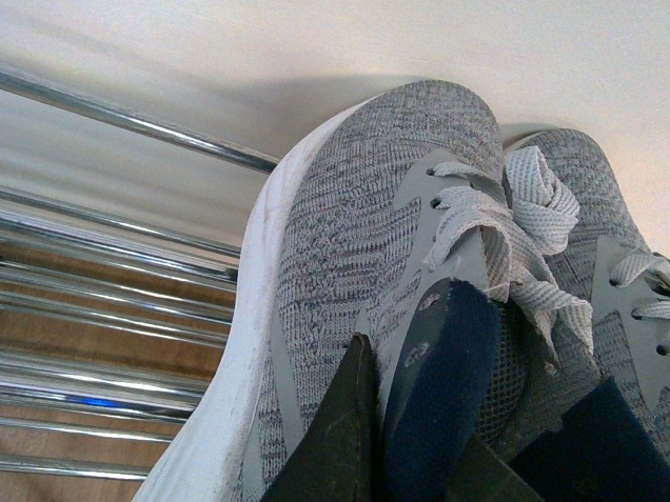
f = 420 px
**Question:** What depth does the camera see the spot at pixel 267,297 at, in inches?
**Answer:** 4.9 inches from the camera.

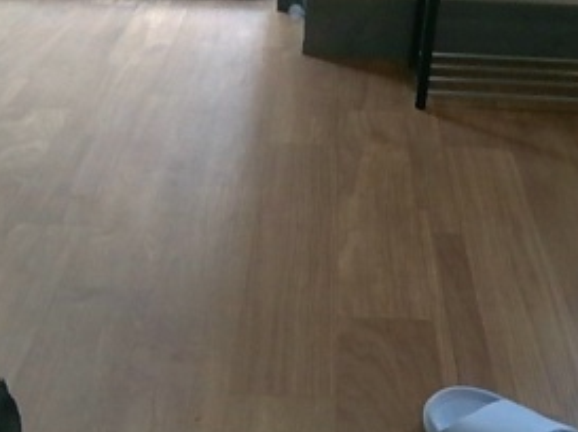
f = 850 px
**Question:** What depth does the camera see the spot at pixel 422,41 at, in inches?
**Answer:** 54.1 inches from the camera.

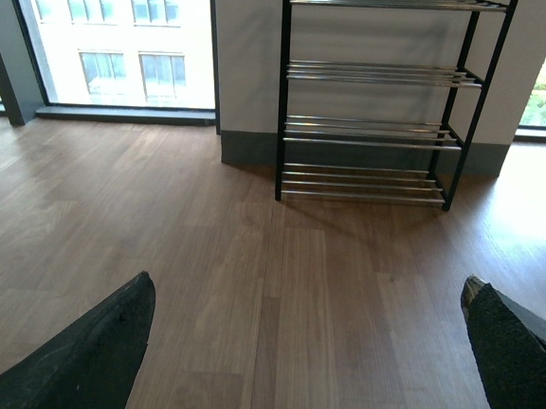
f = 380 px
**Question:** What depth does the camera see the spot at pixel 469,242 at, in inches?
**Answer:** 35.9 inches from the camera.

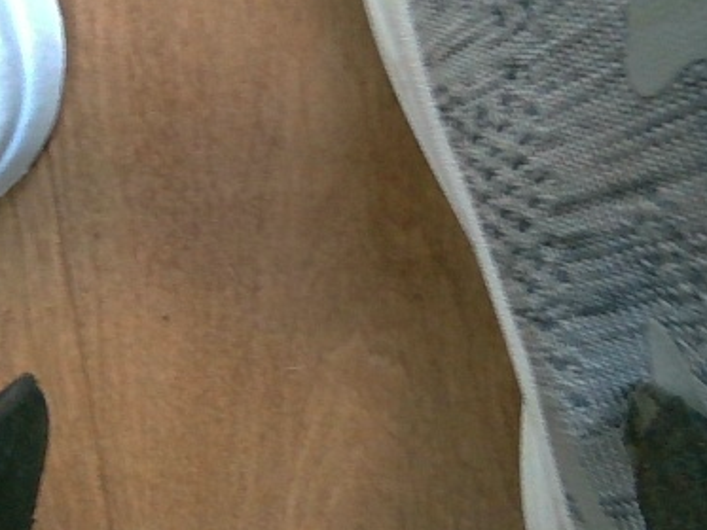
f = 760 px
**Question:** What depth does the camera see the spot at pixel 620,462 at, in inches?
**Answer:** 4.1 inches from the camera.

